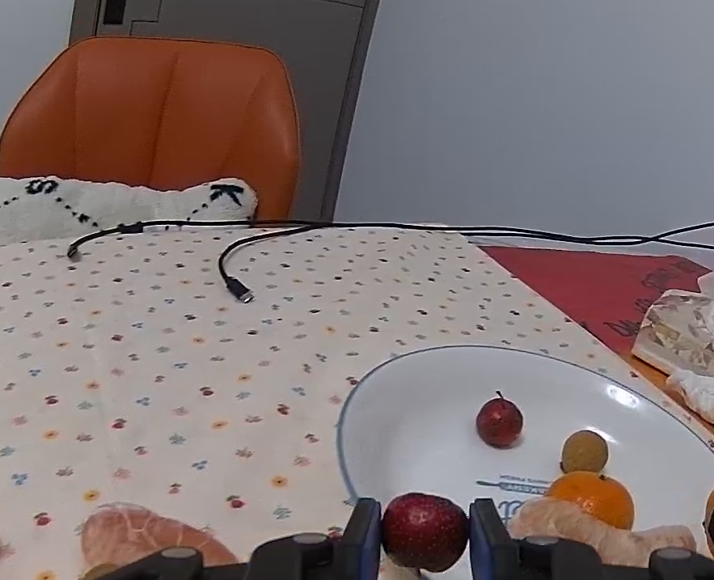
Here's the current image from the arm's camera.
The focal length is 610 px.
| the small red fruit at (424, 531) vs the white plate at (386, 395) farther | white plate |
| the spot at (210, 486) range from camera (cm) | 25.9 |
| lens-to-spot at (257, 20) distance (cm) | 161.1 |
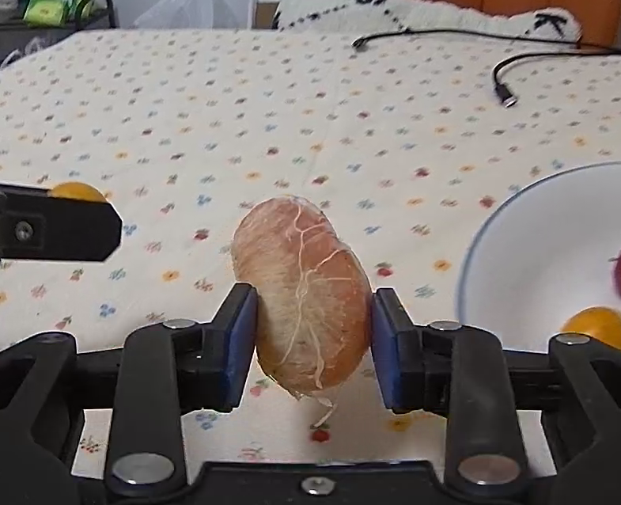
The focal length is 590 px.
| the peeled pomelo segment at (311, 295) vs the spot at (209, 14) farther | spot at (209, 14) |
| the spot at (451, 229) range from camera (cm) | 27.6 |
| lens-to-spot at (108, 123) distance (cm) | 38.4 |
